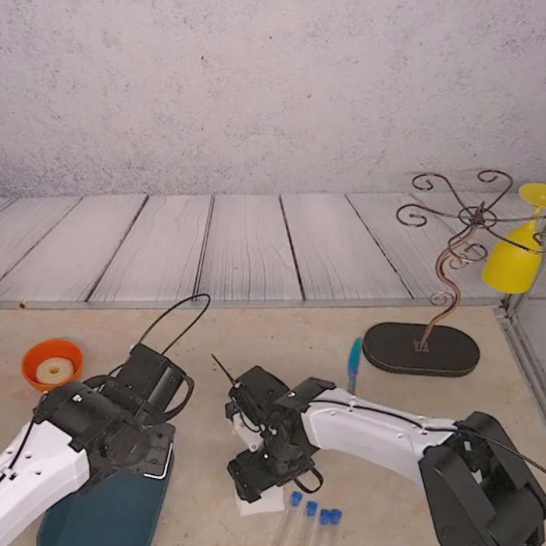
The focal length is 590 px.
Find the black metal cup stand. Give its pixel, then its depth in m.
(475, 223), 0.919 m
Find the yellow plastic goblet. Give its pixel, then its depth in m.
(512, 265), 0.988 m
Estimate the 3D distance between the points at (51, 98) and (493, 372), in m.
0.932
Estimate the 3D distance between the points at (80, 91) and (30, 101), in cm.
8.4
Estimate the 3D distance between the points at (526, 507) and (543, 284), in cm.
79.9
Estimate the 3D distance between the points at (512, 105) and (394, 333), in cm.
43.9
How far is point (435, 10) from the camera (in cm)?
84.9
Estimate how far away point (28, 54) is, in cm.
89.3
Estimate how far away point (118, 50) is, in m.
0.891
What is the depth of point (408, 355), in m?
1.128
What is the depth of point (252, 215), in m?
1.119
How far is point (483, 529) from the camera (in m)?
0.525
